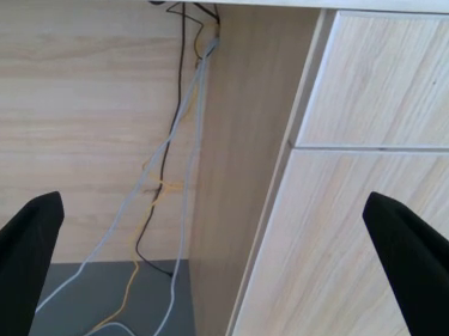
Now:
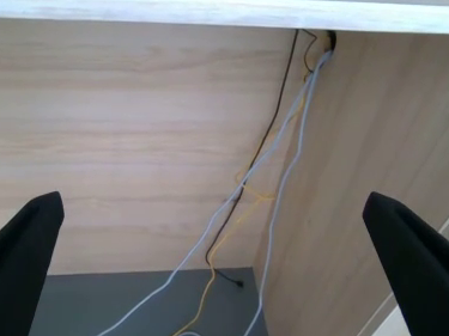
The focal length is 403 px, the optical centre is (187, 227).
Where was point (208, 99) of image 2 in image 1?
[111, 88]
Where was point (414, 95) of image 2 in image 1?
[253, 76]
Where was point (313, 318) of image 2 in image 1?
[212, 307]
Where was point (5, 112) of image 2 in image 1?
out of view
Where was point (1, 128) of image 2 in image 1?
out of view
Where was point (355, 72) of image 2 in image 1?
[229, 57]
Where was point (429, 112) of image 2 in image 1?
[258, 93]
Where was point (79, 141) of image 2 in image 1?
out of view
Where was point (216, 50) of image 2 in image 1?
[109, 38]
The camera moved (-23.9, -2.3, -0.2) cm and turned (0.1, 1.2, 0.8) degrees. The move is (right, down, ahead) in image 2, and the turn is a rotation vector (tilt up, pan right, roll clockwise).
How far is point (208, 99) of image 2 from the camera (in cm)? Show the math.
Match in image 1: (111, 88)
Lens distortion: small
Without the rotation = (111, 88) rotated by (-0.1, -1.2, -0.8) degrees = (100, 89)
Parallax in x = 100 − 208 = -108 px
Pixels from centre = 100 − 187 = -87 px
Depth = (focal length × move right − pixels from centre × move ahead) / parallax = (403 × (-23.9) − (-87) × (-0.2)) / (-108) = (-9631.7 − 17.4) / (-108) = -9649.1 / (-108) = 89.3 cm
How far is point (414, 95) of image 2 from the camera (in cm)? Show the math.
Match in image 1: (253, 76)
Lens distortion: small
Without the rotation = (253, 76) rotated by (-0.1, -1.2, -0.8) degrees = (242, 76)
Parallax in x = 242 − 414 = -172 px
Pixels from centre = 242 − 187 = 55 px
Depth = (focal length × move right − pixels from centre × move ahead) / parallax = (403 × (-23.9) − 55 × (-0.2)) / (-172) = (-9631.7 − (-11)) / (-172) = -9620.7 / (-172) = 55.9 cm
